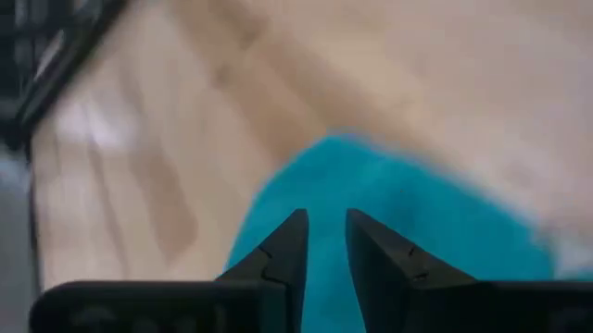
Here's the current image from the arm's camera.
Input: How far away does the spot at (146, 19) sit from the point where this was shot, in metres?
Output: About 0.404 metres
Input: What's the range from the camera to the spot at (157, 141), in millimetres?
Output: About 315 millimetres
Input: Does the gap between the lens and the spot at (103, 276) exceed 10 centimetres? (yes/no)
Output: Yes
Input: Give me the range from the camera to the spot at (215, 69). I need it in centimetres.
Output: About 29.8 centimetres
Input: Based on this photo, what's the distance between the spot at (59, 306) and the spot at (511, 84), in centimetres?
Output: About 20.3 centimetres
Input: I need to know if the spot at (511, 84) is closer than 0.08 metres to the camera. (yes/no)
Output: No
